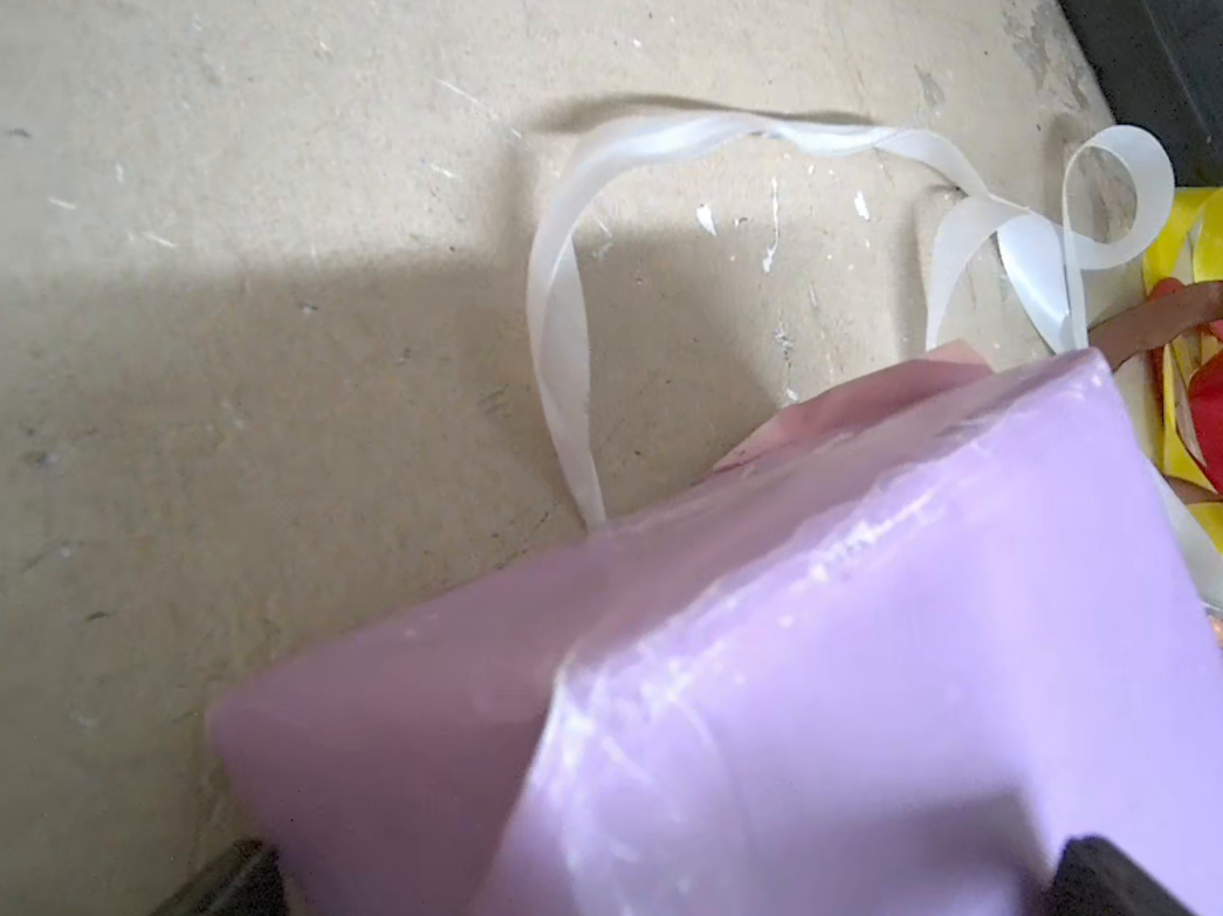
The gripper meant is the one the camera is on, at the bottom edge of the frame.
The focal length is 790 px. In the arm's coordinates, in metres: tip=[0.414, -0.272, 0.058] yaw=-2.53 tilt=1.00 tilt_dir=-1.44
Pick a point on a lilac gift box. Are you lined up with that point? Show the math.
Lilac gift box: pixel (671, 807)
Spot straight below the gripper: (677, 887)
Offset right in the picture ≈ -0.023 m
Offset up in the picture ≈ 0.010 m
Picture right, in the arm's axes = (cos(yaw), sin(yaw)) = (cos(-2.53), sin(-2.53)) = (-0.819, -0.574)
Picture up, in the arm's axes = (-sin(yaw), cos(yaw)) = (0.574, -0.819)
Move = offset right × picture right + offset up × picture up = -0.023 × (-0.819, -0.574) + 0.010 × (0.574, -0.819) = (0.025, 0.005) m
Goal = tip + move = (0.414, -0.272) + (0.025, 0.005) = (0.439, -0.267) m
Distance to move = √(0.025² + 0.005²) = 0.025 m
Lined up (within 0.02 m)? 0.025 ≥ 0.02, so no
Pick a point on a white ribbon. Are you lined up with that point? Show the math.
White ribbon: pixel (1045, 252)
Spot straight below the gripper: (677, 887)
Offset right in the picture ≈ 0.226 m
Offset up in the picture ≈ 0.202 m
Picture right, in the arm's axes = (cos(yaw), sin(yaw)) = (cos(-2.53), sin(-2.53)) = (-0.819, -0.574)
Picture up, in the arm's axes = (-sin(yaw), cos(yaw)) = (0.574, -0.819)
Move = offset right × picture right + offset up × picture up = 0.226 × (-0.819, -0.574) + 0.202 × (0.574, -0.819) = (-0.069, -0.295) m
Goal = tip + move = (0.414, -0.272) + (-0.069, -0.295) = (0.345, -0.567) m
Distance to move = √((-0.069)² + (-0.295)²) = 0.303 m
Lined up (within 0.02 m)? 0.303 ≥ 0.02, so no
